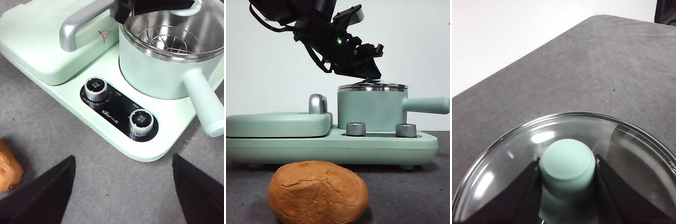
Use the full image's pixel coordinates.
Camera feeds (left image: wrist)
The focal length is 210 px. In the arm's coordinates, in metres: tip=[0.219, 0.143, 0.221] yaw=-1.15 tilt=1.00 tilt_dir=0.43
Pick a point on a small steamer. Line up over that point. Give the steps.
Small steamer: at (166, 65)
Where the gripper would land: (125, 220)
Error right in the picture ≈ 0.052 m
Error up in the picture ≈ 0.153 m
Picture right, in the arm's axes = (cos(yaw), sin(yaw)) = (cos(-1.15), sin(-1.15)) = (0.408, -0.913)
Picture up, in the arm's axes = (-sin(yaw), cos(yaw)) = (0.913, 0.408)
Move = error right * picture right + error up * picture up = 0.052 * (0.408, -0.913) + 0.153 * (0.913, 0.408) = (0.161, 0.015) m
Goal = tip + move = (0.219, 0.143) + (0.161, 0.015) = (0.380, 0.158) m
Length of the move = sqrt(0.161^2 + 0.015^2) = 0.162 m
Lined up already (within 0.02 m)? 0.162 >= 0.02, so no
